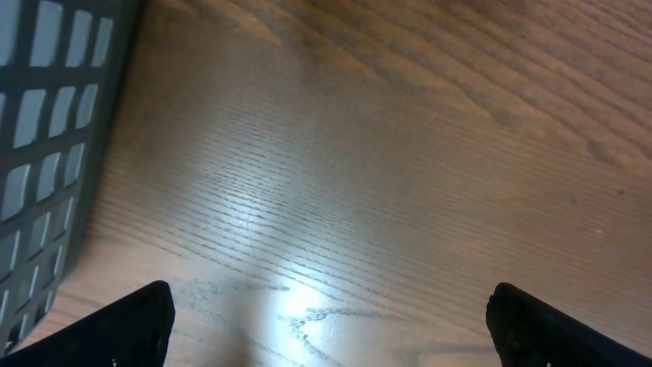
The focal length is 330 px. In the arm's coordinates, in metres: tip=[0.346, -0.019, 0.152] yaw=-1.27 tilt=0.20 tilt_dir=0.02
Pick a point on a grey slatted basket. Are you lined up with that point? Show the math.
Grey slatted basket: pixel (64, 36)
Spot straight below the gripper: (315, 173)
Offset right in the picture ≈ -0.111 m
Offset up in the picture ≈ 0.082 m
Picture right, in the arm's axes = (cos(yaw), sin(yaw)) = (cos(-1.27), sin(-1.27)) = (0.296, -0.955)
Picture up, in the arm's axes = (-sin(yaw), cos(yaw)) = (0.955, 0.296)
Move = offset right · picture right + offset up · picture up = -0.111 · (0.296, -0.955) + 0.082 · (0.955, 0.296) = (0.045, 0.130) m
Goal = tip + move = (0.346, -0.019) + (0.045, 0.130) = (0.391, 0.111) m
Distance to move = √(0.045² + 0.130²) = 0.138 m
Lined up (within 0.02 m)? 0.138 ≥ 0.02, so no
